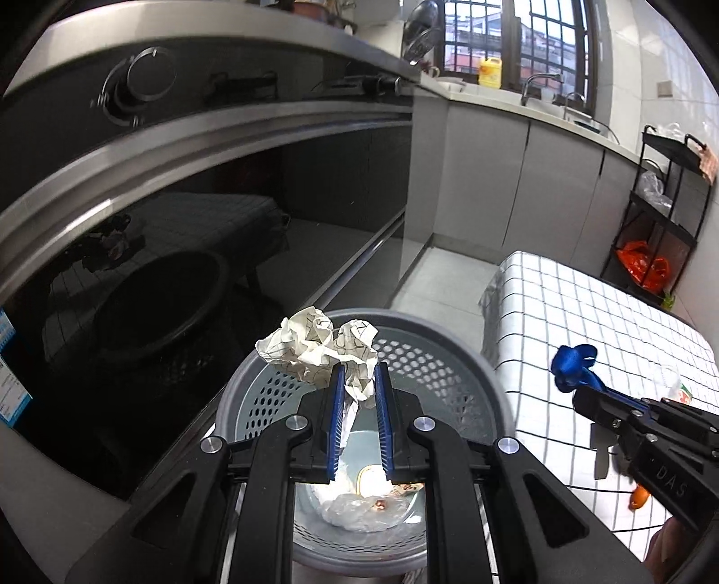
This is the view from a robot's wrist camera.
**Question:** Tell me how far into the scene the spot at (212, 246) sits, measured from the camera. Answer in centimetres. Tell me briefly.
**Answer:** It's roughly 24.3 cm from the lens.

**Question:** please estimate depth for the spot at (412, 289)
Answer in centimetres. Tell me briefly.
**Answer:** The depth is 108.8 cm.

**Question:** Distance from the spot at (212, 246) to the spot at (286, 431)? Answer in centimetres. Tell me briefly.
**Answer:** Roughly 23.1 cm in a straight line.

